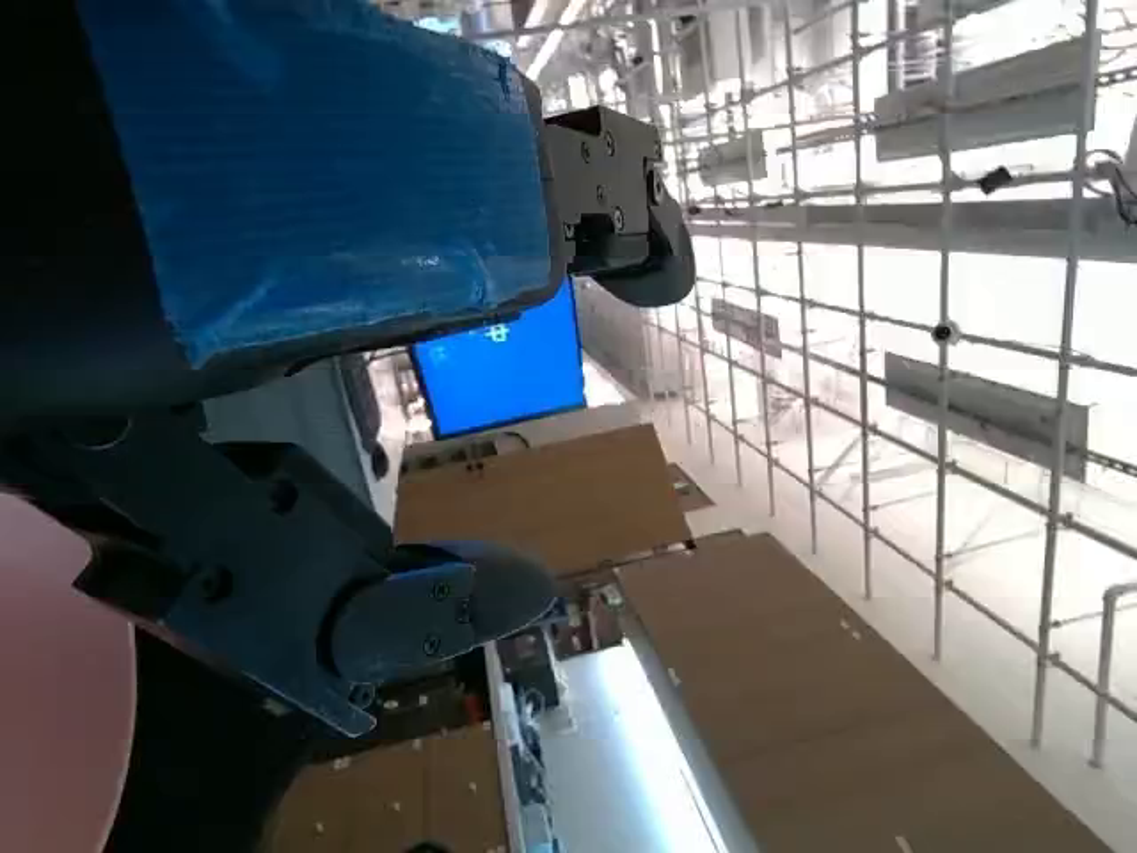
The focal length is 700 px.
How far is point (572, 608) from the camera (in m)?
3.607
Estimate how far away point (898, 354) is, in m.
3.072
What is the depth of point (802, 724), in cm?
236.4
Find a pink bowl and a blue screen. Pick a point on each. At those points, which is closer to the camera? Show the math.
Pink bowl: pixel (54, 711), depth ≈ 28.6 cm
Blue screen: pixel (501, 377), depth ≈ 138.8 cm
Compare the depths: 28.6 < 138.8
Closer: pink bowl
